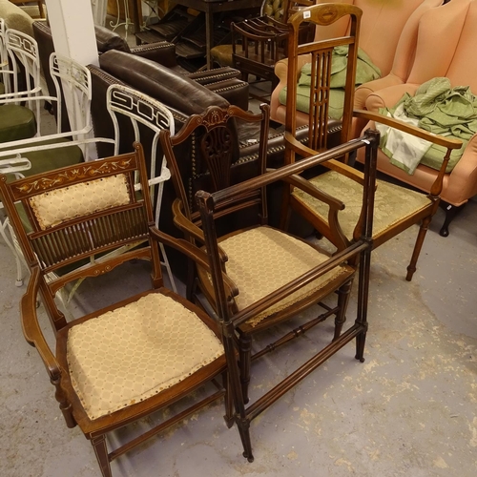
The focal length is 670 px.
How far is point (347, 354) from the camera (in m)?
2.260
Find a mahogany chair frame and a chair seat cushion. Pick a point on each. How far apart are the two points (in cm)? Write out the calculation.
Mahogany chair frame: at (321, 130), depth ≈ 247.9 cm
Chair seat cushion: at (137, 352), depth ≈ 183.5 cm
Difference in the image plane ≈ 91.5 cm
Depth difference = 247.9 − 183.5 = 64.4 cm
Straight-line distance = √(difference in the image plane² + depth difference²) = √(91.5² + 64.4²) = 111.9 cm
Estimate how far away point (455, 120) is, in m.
2.823
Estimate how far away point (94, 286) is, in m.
2.521
